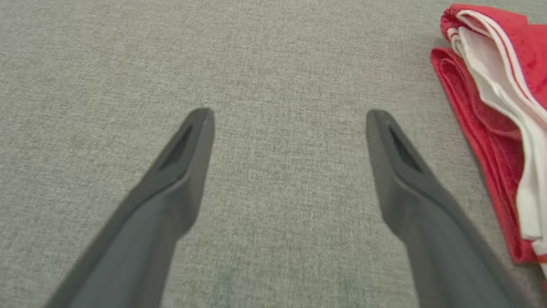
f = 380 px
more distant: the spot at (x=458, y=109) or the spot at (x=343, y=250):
The spot at (x=458, y=109).
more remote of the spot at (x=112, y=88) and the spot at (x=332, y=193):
The spot at (x=112, y=88).
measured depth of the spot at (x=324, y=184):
180 millimeters.
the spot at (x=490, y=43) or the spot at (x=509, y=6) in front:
The spot at (x=490, y=43).
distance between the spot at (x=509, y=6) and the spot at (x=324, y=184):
233 millimeters.
